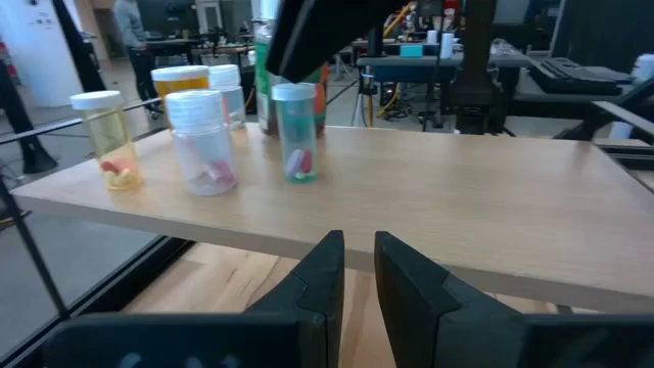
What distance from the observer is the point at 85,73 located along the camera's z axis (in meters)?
3.69

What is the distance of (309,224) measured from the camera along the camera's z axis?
175mm

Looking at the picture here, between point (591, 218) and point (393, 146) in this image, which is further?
point (393, 146)

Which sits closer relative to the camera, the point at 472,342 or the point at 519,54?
the point at 472,342

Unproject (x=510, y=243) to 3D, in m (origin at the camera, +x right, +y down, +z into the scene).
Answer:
(0.084, 0.026, 0.153)

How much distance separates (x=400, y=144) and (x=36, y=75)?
4773mm

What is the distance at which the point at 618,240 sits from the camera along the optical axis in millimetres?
152

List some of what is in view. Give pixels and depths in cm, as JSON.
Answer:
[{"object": "yellow-tinted bottle", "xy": [107, 138], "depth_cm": 21.1}, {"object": "teal-tinted bottle", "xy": [294, 138], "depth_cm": 21.0}]

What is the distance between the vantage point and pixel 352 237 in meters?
0.16

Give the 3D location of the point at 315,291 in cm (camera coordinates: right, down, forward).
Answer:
(-0.3, 2.1, 6.6)

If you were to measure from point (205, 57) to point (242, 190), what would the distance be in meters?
4.00

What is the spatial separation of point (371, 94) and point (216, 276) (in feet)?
2.76

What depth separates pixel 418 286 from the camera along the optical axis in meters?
0.07

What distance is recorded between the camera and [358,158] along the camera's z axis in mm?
257

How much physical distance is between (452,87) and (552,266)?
1.618 ft

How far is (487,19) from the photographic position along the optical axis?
0.48m

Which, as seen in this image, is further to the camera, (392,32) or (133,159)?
(392,32)

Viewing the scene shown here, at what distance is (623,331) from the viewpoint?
35mm
